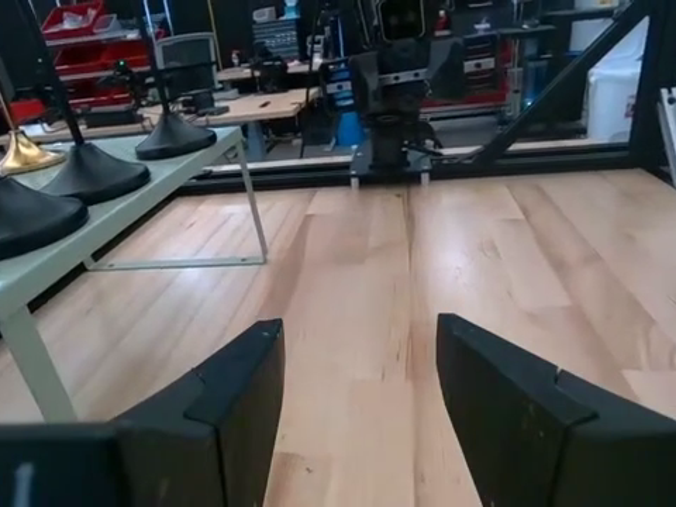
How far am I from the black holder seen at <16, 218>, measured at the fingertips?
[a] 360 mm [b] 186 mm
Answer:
[b]
